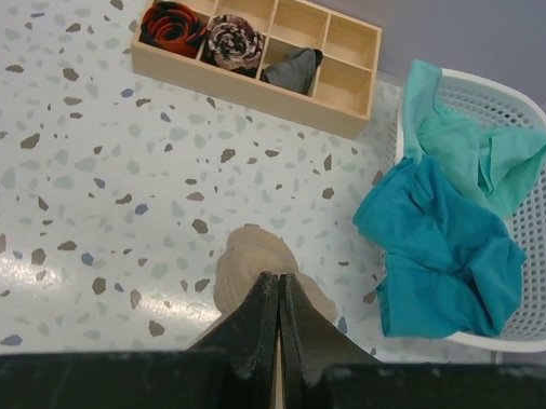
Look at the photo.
- The spot at pixel x=145, y=52 from the spot at pixel x=97, y=98, distance? Answer in cm. Round it. Number only.
= 8
- Depth reading at the spot at pixel x=517, y=42? Answer in cm. Round it. Number only.
= 59
- From the viewpoint of this shot, is the spot at pixel x=455, y=157 under 110 cm away?
= yes
